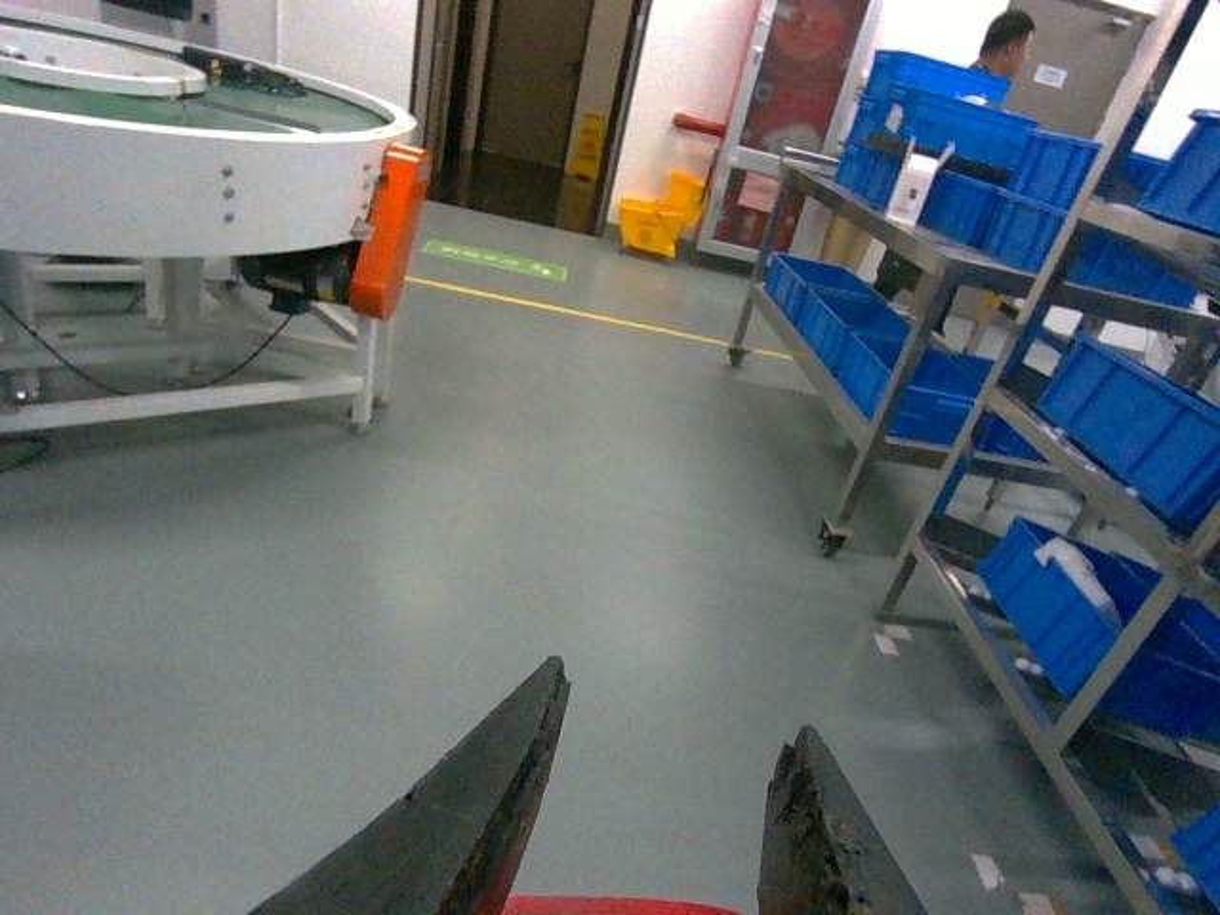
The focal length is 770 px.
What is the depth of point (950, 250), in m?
1.947
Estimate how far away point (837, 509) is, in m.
2.169
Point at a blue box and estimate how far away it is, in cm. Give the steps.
Pixel: (1140, 424)
Edge pixels: (1115, 474), (1168, 381)
Size in the image = √((1168 - 1115)² + (474 - 381)²) = 107 px
Actual size ≈ 17.9 cm
Depth = focal length × actual size / size in the image = 770 × 17.9 / 107 = 128.8 cm
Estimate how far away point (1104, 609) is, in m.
1.499
